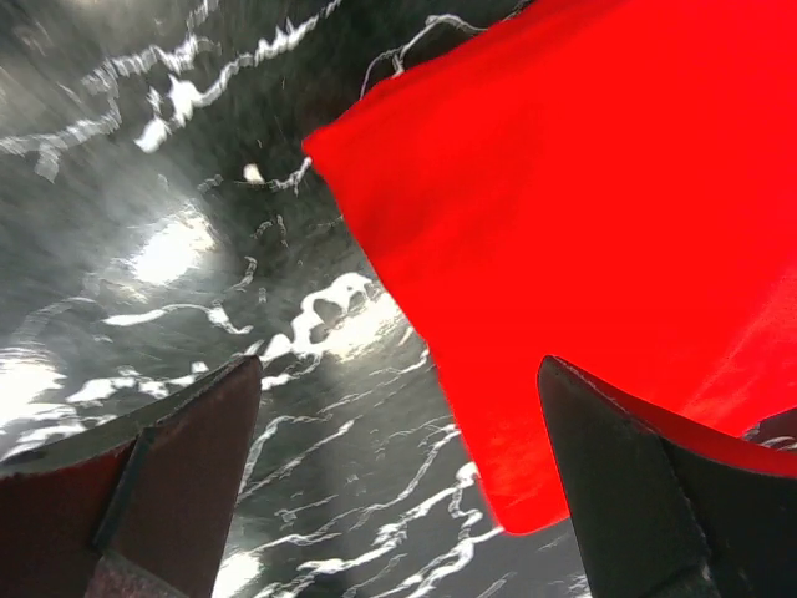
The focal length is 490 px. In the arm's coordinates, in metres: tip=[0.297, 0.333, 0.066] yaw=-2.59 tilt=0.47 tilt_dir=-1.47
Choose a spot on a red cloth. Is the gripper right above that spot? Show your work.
Red cloth: pixel (570, 187)
Where the gripper would land: (368, 293)
Gap right in the picture ≈ 0.077 m
Gap up in the picture ≈ 0.042 m
Picture right, in the arm's axes = (cos(yaw), sin(yaw)) = (cos(-2.59), sin(-2.59)) = (-0.852, -0.524)
Picture up, in the arm's axes = (-sin(yaw), cos(yaw)) = (0.524, -0.852)
Move = gap right * picture right + gap up * picture up = 0.077 * (-0.852, -0.524) + 0.042 * (0.524, -0.852) = (-0.044, -0.076) m
Goal = tip + move = (0.297, 0.333) + (-0.044, -0.076) = (0.253, 0.257) m
Length of the move = sqrt((-0.044)^2 + (-0.076)^2) = 0.088 m
Lined up (within 0.02 m)? 0.088 >= 0.02, so no
